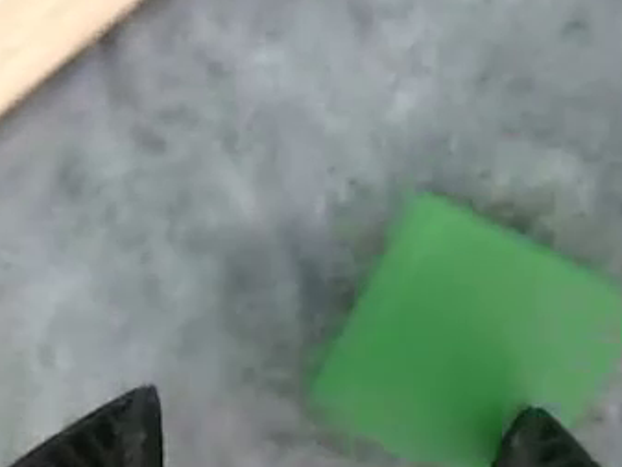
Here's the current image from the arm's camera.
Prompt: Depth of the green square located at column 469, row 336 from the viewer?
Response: 12.7cm or so.

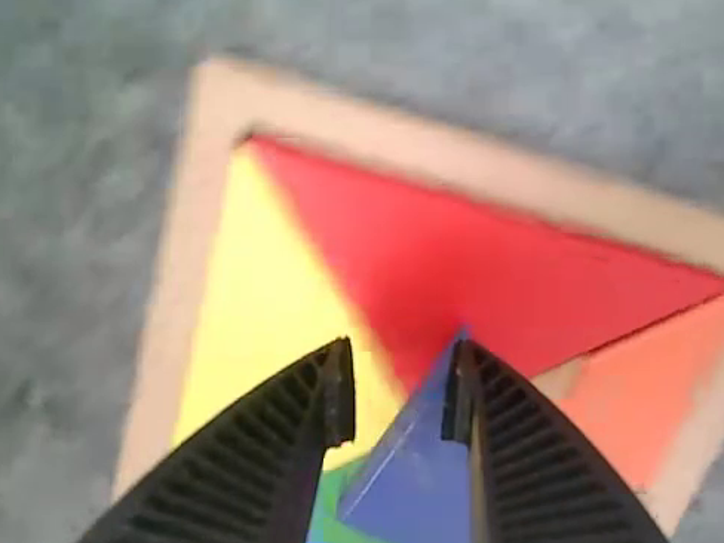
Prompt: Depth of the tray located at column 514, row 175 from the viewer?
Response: 12.7cm or so.

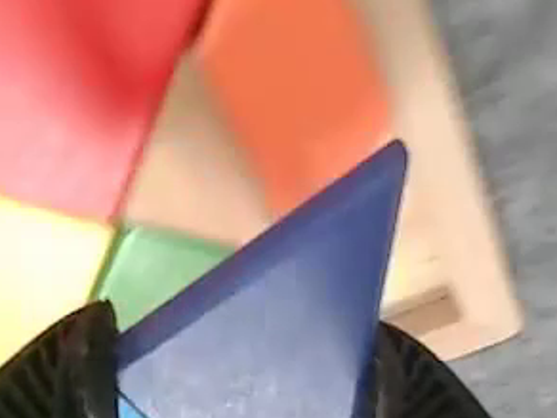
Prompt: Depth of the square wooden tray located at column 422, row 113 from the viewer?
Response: 15.6cm or so.

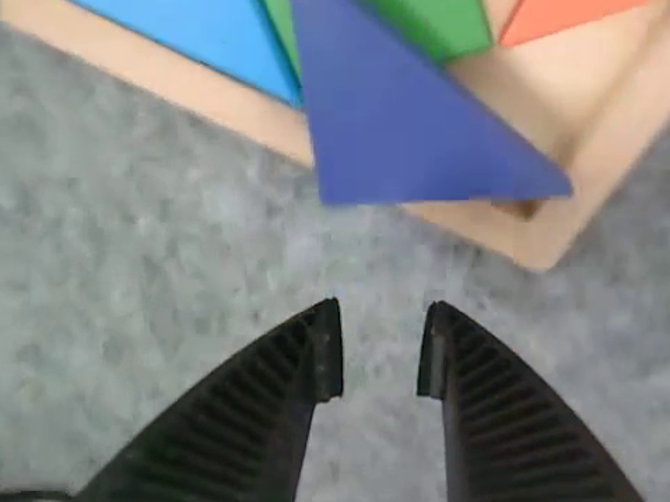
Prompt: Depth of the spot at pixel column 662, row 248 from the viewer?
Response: 14.3cm or so.

